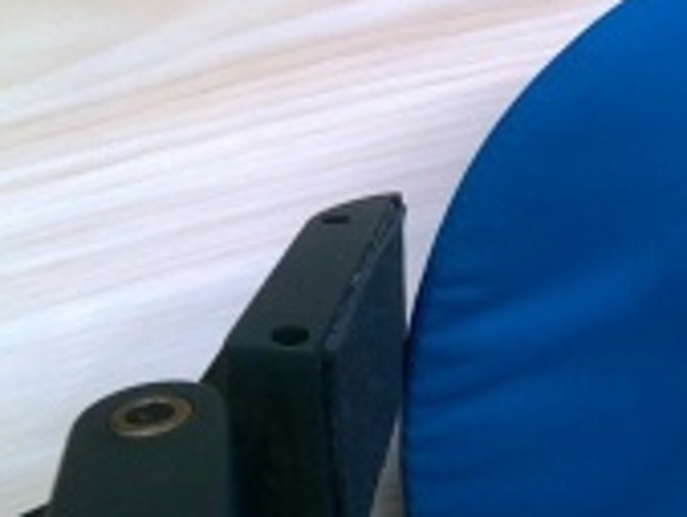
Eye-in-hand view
### In this image, which is closer: point [408, 42] or point [14, 437]?
point [14, 437]

### In this image, which is closer: point [554, 307] or point [83, 136]?
point [554, 307]

### I'd like the distance from the camera to point [254, 177]. I need it in cm.
14.3

### How much distance lies between point [408, 42] and point [14, 437], point to point (cm)?
8.5

